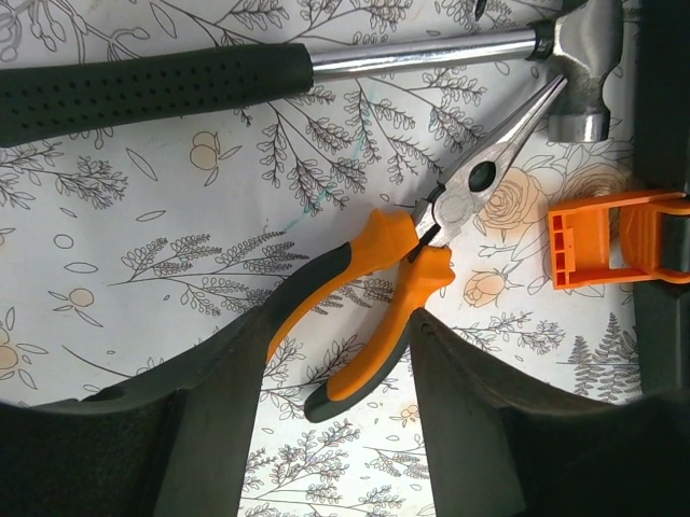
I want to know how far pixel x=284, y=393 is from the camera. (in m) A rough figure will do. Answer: 0.19 m
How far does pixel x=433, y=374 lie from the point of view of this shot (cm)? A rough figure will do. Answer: 11 cm
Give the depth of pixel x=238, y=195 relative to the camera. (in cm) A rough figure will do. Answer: 16 cm
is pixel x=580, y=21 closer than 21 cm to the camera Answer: yep
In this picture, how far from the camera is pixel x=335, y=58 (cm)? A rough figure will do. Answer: 14 cm
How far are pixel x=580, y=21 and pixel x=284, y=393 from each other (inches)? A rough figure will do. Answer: 7 in
